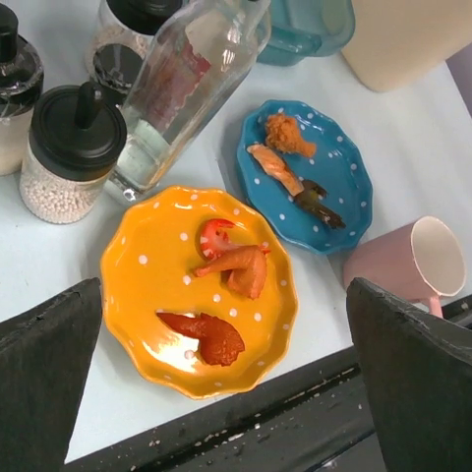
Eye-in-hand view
[INFO] the black cap seen at (78,125) span across: 6 cm.
[INFO] the mug seen at (410,261) observed depth: 41 cm.
[INFO] depth at the black cap seen at (78,125): 28 cm.
